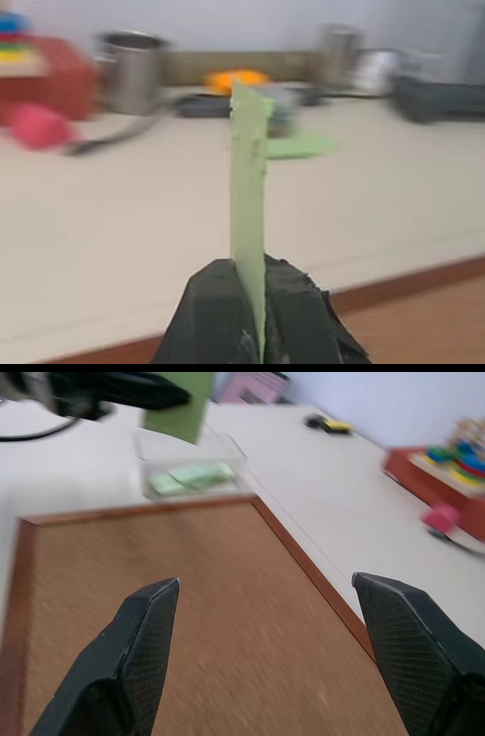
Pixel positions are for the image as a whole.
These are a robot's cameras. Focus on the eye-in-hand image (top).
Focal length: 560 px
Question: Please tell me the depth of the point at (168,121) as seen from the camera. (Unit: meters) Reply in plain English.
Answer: It's 0.594 m away.

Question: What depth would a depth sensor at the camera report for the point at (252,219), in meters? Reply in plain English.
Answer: Depth: 0.082 m.

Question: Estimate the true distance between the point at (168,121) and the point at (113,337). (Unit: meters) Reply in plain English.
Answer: Just about 0.332 m.

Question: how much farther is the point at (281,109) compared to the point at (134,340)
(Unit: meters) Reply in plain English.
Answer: The gap is 0.307 m.

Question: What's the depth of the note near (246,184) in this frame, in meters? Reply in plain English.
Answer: It's 0.084 m away.

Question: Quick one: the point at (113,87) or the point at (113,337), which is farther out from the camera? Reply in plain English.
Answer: That would be the point at (113,87).

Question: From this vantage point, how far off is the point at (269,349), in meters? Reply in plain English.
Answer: The camera is 0.069 m from the point at (269,349).

